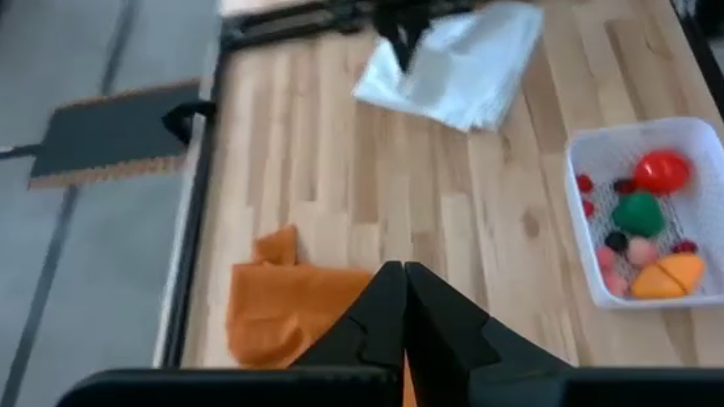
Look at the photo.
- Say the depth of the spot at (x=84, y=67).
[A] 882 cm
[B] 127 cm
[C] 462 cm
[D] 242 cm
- [D]
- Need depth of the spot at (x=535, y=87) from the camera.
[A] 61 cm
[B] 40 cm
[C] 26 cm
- [A]
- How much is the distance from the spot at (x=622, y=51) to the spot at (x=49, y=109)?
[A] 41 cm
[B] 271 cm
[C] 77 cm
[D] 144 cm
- [B]
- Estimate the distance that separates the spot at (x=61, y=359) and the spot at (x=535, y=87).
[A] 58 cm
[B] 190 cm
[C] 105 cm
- [B]
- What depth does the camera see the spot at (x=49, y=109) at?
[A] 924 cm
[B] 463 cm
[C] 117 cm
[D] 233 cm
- [D]
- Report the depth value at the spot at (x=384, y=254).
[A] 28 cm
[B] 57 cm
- [B]
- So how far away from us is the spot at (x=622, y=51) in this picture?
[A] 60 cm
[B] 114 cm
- [A]
